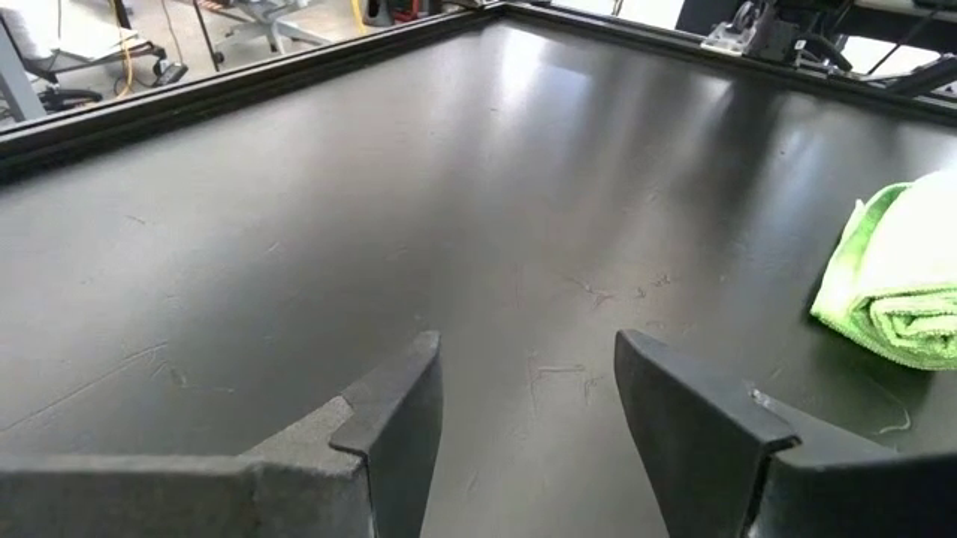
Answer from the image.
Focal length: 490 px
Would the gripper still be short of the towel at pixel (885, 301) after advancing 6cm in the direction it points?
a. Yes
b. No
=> a.
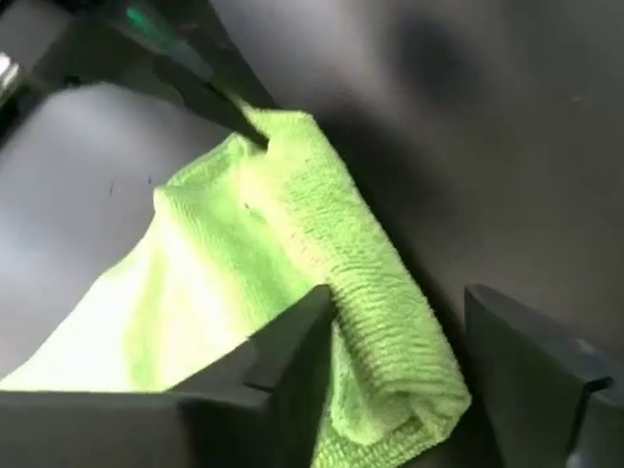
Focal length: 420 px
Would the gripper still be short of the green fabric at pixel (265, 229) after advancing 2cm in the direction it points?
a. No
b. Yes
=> b.
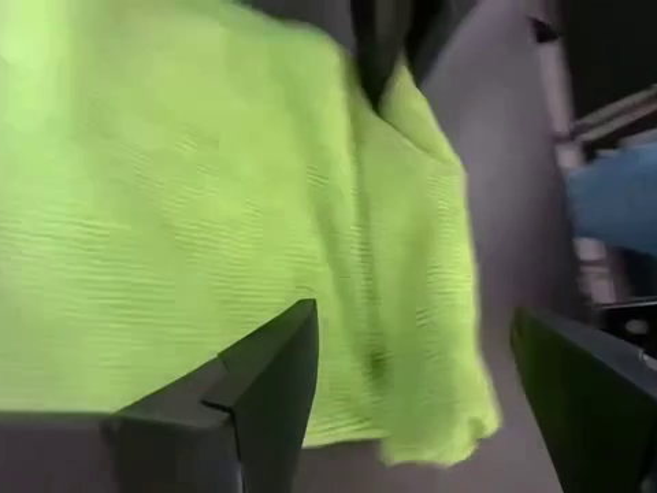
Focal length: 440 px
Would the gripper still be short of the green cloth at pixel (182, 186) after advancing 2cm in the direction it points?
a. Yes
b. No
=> a.
